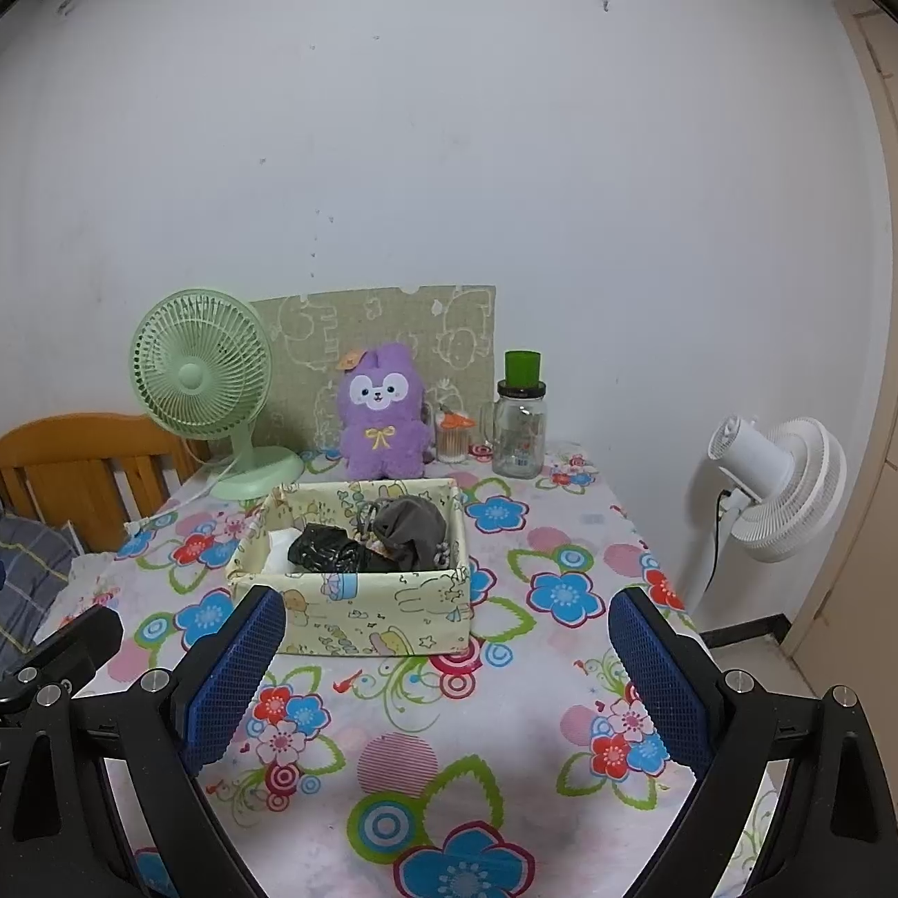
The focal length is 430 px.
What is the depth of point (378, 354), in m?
0.669
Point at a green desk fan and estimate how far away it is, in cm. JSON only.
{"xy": [201, 360], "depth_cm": 46.7}
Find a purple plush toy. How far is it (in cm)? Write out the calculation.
Pixel: (385, 434)
Edge pixels: (338, 413), (420, 409)
Apparent span = √((420 - 338)² + (413 - 409)²) = 82 px
True span ≈ 12.8 cm
Distance from the camera = focal length × true span / apparent span = 430 × 12.8 / 82 = 67.1 cm
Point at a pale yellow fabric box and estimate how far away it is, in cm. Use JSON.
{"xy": [420, 612], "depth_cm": 31.7}
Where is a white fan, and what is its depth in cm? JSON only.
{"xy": [788, 475], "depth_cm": 57.1}
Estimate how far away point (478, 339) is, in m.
0.688
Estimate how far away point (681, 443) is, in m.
0.771
